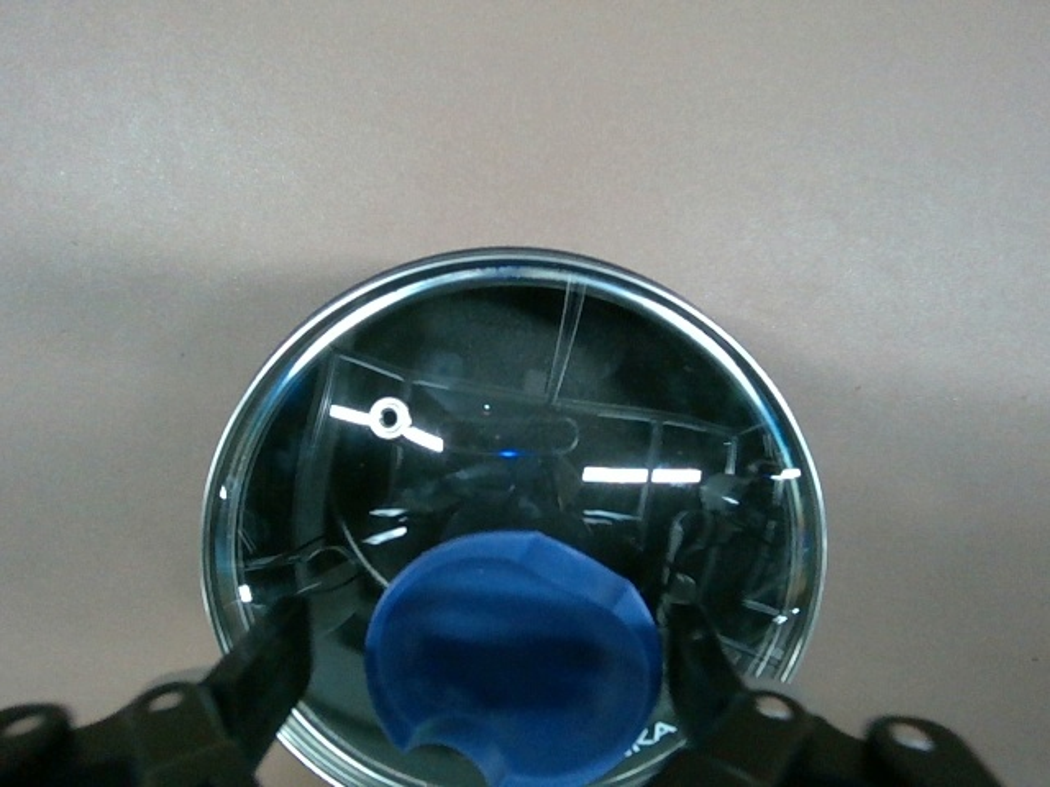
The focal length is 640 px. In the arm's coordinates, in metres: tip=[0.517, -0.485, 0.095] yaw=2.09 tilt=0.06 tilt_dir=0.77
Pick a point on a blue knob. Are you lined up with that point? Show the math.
Blue knob: pixel (512, 646)
Spot straight below the gripper: (490, 640)
Offset right in the image ≈ 0.006 m
Offset up in the image ≈ 0.016 m
Image right, in the arm's axes = (cos(yaw), sin(yaw)) = (cos(2.09), sin(2.09)) = (-0.496, 0.868)
Image up, in the arm's axes = (-sin(yaw), cos(yaw)) = (-0.868, -0.496)
Move = offset right · image right + offset up · image up = 0.006 · (-0.496, 0.868) + 0.016 · (-0.868, -0.496) = (-0.017, -0.003) m
Target = tip + move = (0.517, -0.485) + (-0.017, -0.003) = (0.500, -0.488) m
Length of the move = √((-0.017)² + (-0.003)²) = 0.017 m
Lined up (within 0.02 m)? 0.017 < 0.02, so yes
